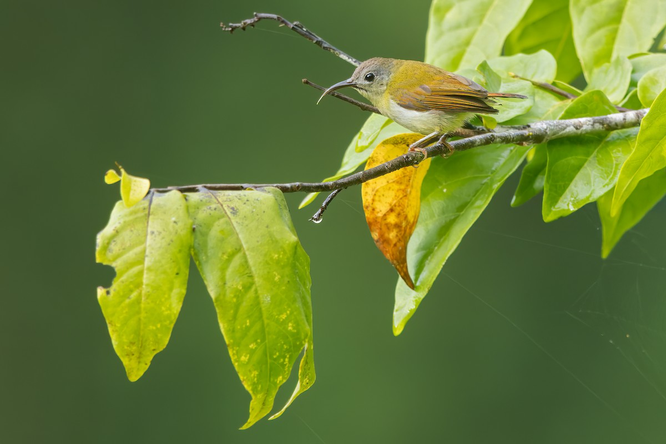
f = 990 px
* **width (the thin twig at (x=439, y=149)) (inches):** 0.2
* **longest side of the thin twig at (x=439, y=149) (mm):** 239
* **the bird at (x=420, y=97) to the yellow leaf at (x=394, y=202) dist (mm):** 113
